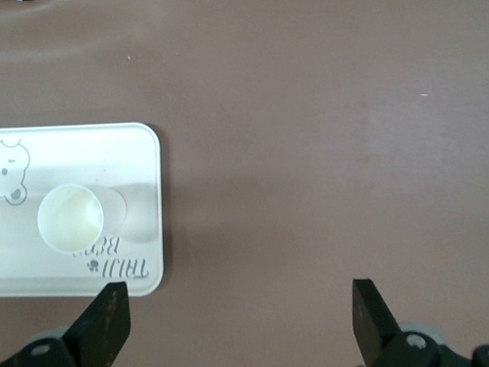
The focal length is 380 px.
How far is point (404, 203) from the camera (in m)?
0.468
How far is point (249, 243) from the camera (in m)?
0.481
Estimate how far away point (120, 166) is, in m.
0.494
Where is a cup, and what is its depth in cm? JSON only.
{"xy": [77, 213], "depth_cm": 48.0}
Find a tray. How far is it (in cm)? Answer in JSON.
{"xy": [9, 260], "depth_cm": 50.5}
